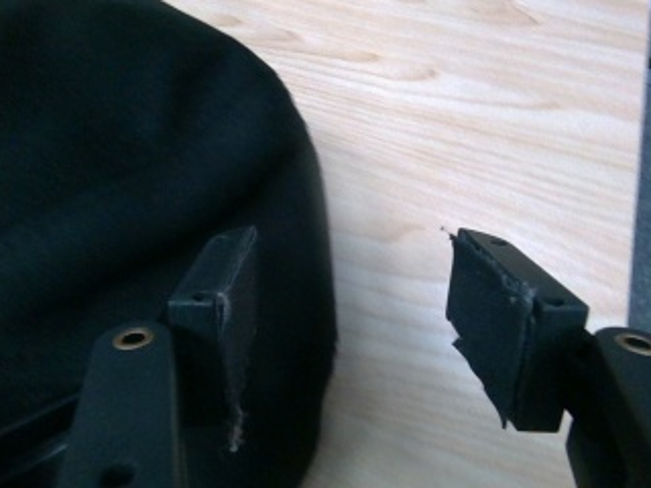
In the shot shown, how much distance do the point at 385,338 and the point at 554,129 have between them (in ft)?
0.469

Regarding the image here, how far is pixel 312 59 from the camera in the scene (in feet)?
0.807

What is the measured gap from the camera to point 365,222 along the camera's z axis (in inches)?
7.96

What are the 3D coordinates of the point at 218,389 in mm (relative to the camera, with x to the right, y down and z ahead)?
(-18, 24, 74)

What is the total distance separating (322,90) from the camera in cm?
23.7

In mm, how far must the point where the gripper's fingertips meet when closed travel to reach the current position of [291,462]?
82

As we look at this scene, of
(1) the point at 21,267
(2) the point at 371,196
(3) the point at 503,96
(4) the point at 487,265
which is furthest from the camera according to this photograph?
(3) the point at 503,96

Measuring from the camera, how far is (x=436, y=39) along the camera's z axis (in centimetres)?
25.6

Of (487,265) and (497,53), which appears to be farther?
(497,53)

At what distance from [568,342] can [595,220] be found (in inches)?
6.22

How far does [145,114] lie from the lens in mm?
179

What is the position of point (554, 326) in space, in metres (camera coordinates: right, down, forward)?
(0.037, 0.013, 0.073)

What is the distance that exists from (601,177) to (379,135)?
0.108 metres

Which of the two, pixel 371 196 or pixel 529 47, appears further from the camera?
pixel 529 47

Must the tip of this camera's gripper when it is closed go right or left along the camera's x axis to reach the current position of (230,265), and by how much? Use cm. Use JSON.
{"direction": "left", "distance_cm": 2.3}

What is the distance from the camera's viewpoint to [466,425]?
16.6 cm

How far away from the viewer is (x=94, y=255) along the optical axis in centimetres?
15.9

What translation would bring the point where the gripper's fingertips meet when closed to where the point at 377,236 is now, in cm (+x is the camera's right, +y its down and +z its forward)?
(1.8, -1.0, 8.7)

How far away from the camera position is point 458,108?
0.233 meters

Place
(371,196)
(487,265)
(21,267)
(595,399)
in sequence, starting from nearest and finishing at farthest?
1. (595,399)
2. (487,265)
3. (21,267)
4. (371,196)

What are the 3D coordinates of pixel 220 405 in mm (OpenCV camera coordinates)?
(-18, 27, 74)

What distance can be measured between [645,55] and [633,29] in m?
0.021

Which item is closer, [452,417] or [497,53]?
[452,417]

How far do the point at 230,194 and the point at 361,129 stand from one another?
8.3 centimetres

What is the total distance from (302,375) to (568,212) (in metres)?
0.143

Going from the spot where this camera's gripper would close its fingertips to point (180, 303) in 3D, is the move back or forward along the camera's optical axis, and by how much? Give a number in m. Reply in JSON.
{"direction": "back", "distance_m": 0.042}

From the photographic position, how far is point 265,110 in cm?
19.3
